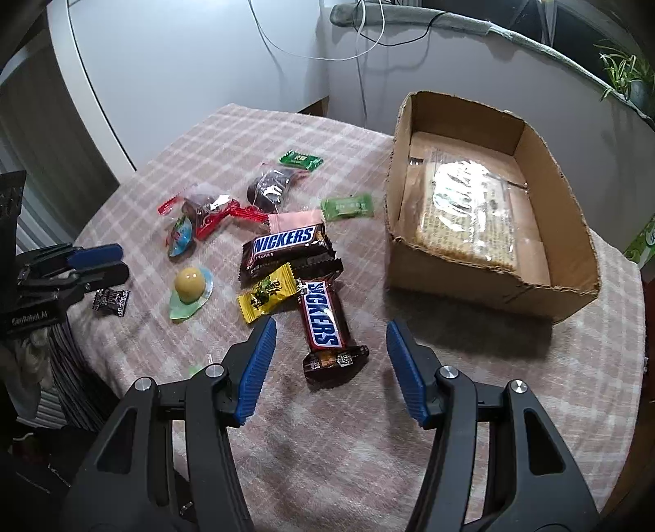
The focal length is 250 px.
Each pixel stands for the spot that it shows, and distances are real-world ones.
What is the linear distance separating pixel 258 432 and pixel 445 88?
726 millimetres

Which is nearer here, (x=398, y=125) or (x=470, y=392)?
(x=470, y=392)

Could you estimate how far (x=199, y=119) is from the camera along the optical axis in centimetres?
40.8

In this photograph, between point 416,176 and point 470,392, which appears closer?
point 470,392

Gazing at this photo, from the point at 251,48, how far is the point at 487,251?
597 mm

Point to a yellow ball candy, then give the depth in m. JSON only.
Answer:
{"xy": [190, 282], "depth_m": 0.176}

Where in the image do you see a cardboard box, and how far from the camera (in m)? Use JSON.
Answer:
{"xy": [483, 282], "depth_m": 0.120}

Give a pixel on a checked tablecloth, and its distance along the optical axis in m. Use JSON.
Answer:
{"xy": [327, 429], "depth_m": 0.127}

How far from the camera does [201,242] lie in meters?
0.22

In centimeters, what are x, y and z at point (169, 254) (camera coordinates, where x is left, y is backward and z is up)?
(15.1, -20.4, 0.4)

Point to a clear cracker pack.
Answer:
[470, 208]

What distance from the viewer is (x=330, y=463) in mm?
114

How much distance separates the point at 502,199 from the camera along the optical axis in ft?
0.55

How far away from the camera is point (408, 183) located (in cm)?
23.7

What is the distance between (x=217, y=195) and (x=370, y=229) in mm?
147

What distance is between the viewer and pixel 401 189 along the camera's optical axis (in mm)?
205

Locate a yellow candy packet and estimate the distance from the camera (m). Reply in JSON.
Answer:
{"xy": [268, 293], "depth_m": 0.170}

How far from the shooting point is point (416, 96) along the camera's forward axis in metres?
0.25

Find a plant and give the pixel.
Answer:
(626, 73)

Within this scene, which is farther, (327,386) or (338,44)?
(338,44)

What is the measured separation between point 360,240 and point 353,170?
0.309 ft

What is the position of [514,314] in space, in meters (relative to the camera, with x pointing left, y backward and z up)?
(-0.145, -0.154, -0.044)

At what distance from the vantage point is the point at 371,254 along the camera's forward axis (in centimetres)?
19.8
